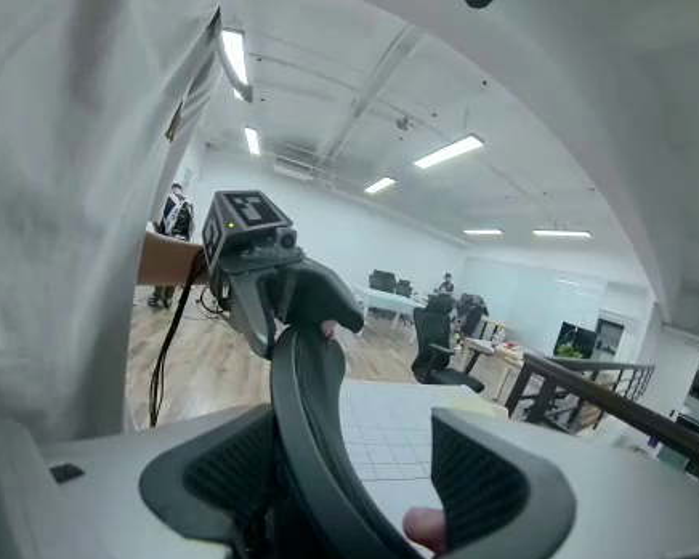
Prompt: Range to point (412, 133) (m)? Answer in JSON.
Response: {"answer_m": 3.62}

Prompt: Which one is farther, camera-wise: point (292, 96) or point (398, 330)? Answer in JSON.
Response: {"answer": "point (398, 330)"}

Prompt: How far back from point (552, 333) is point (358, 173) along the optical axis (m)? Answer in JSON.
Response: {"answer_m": 1.60}

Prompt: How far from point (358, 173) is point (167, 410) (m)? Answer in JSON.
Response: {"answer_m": 5.61}

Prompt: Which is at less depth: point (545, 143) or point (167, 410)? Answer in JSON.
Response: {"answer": "point (167, 410)"}

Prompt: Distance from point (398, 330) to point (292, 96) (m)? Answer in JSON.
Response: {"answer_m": 4.54}

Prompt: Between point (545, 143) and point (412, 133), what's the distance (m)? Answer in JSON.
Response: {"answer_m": 2.03}

